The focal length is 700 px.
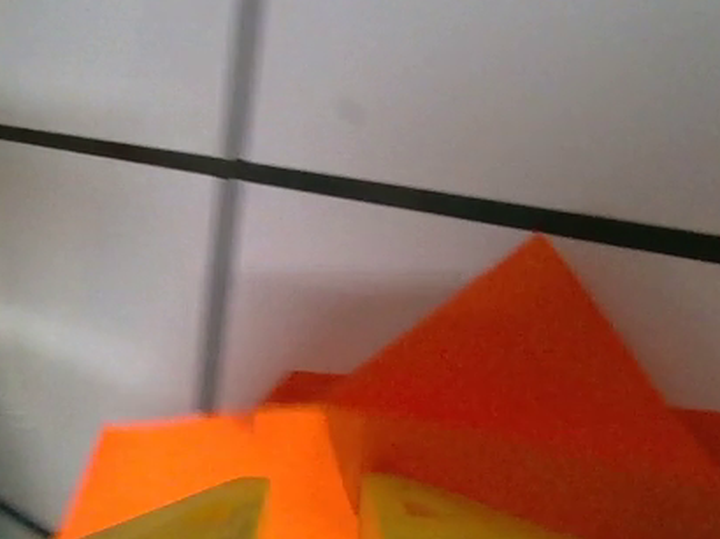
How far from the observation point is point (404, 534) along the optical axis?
0.073 m

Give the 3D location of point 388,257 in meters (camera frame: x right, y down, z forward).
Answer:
(0.005, -0.002, 0.123)

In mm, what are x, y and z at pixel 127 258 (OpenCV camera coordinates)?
(-52, -2, 152)

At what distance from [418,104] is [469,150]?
1.2 centimetres

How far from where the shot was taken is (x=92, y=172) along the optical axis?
0.155 meters

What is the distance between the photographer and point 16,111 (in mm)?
166

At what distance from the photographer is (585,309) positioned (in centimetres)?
10.7

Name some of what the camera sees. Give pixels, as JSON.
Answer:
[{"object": "sheet", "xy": [529, 355]}]

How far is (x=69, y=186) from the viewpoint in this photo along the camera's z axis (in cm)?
15.9

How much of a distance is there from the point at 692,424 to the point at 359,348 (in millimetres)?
54

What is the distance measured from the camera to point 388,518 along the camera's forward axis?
7.6 centimetres

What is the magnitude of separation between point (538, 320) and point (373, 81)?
49 millimetres

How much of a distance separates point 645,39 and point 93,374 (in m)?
0.133

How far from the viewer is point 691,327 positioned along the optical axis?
10.2 cm

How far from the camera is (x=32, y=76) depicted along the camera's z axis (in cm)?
16.2

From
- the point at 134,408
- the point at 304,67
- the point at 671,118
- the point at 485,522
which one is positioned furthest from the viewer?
the point at 134,408

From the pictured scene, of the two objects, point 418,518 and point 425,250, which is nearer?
point 418,518

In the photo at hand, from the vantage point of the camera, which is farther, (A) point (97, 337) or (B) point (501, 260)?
(A) point (97, 337)
